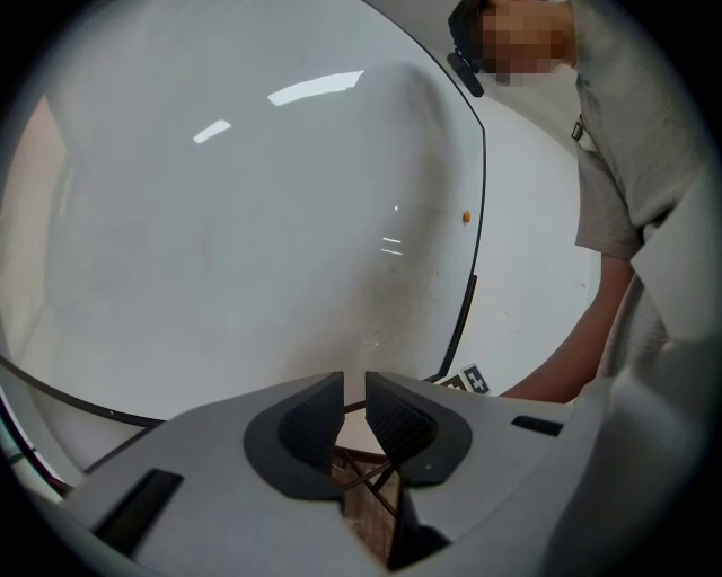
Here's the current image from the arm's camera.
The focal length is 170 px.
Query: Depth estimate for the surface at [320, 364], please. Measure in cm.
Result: Roughly 22.4 cm.
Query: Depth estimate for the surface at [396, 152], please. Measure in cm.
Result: Roughly 22.1 cm.
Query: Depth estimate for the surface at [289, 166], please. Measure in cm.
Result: Roughly 14.8 cm.
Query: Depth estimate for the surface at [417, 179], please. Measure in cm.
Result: Roughly 25.7 cm.
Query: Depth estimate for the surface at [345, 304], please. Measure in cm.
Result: Roughly 22.7 cm.
